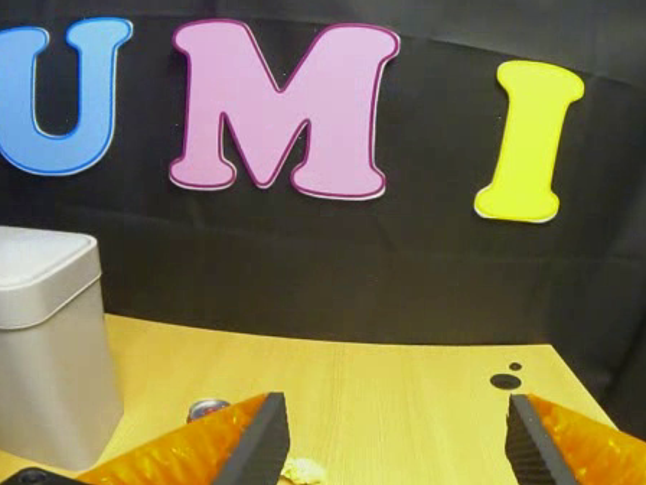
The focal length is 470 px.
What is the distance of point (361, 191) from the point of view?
2.465ft

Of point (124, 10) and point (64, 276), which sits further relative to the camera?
point (124, 10)

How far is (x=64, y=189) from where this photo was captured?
2.535 feet

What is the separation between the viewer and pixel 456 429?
62.4 centimetres

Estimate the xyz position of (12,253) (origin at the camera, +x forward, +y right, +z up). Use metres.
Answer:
(0.447, -0.362, -0.020)

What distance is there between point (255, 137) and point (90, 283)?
0.37 m

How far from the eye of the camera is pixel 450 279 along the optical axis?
0.81m

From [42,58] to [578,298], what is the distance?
3.760 feet

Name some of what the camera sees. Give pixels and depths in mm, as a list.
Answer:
- white bin (10, 342): 385 mm
- paper (302, 472): 501 mm

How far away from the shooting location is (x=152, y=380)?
2.279 ft

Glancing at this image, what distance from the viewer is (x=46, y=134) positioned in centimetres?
72.5

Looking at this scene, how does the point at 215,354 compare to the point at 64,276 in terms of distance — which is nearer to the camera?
the point at 64,276

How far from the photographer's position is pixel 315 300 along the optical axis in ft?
2.76

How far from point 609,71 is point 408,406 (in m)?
0.72

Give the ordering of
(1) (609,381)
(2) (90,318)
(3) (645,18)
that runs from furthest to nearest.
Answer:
(1) (609,381) → (3) (645,18) → (2) (90,318)

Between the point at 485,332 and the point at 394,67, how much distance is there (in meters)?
0.59

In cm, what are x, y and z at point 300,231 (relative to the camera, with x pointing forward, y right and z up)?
(78.5, -3.8, 2.0)

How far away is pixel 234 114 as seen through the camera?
707mm
